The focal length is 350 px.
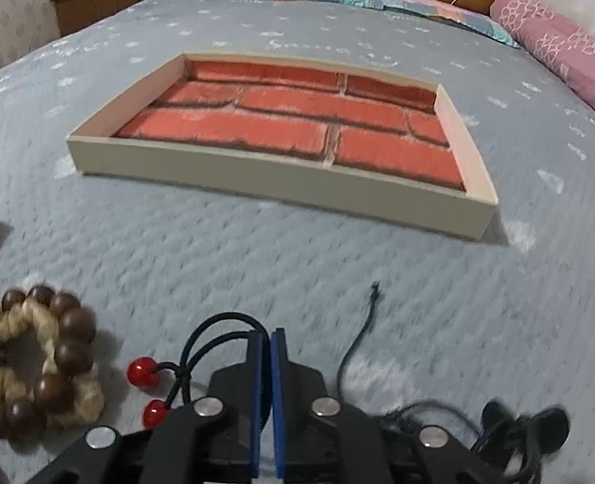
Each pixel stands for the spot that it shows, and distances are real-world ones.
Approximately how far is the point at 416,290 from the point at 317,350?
0.071 meters

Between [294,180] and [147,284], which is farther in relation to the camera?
[294,180]

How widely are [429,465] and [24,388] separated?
167mm

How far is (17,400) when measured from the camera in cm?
10.3

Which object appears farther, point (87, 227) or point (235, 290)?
point (87, 227)

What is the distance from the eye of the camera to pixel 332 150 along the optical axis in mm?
290

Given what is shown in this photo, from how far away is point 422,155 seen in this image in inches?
11.78

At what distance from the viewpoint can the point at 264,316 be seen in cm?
17.5

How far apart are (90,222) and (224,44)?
0.494 meters

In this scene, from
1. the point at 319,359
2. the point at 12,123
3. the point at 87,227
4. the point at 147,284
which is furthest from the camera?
the point at 12,123

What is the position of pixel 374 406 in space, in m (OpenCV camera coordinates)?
(0.037, 0.075, 0.146)

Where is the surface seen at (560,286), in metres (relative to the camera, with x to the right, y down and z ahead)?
(0.195, 0.031, 0.201)

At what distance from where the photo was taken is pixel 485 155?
0.321m

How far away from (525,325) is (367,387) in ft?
0.373

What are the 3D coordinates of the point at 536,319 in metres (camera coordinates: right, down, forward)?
(0.155, 0.048, 0.182)

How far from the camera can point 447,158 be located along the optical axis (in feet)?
0.988

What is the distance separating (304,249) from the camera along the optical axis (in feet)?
0.685

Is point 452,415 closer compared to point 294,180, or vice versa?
point 452,415

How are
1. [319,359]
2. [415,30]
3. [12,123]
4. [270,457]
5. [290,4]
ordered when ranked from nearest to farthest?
[270,457]
[319,359]
[12,123]
[415,30]
[290,4]

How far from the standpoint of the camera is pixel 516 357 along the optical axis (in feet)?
0.538

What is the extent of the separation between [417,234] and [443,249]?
0.021 m

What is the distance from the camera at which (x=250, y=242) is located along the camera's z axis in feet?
0.688

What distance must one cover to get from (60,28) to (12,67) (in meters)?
1.295
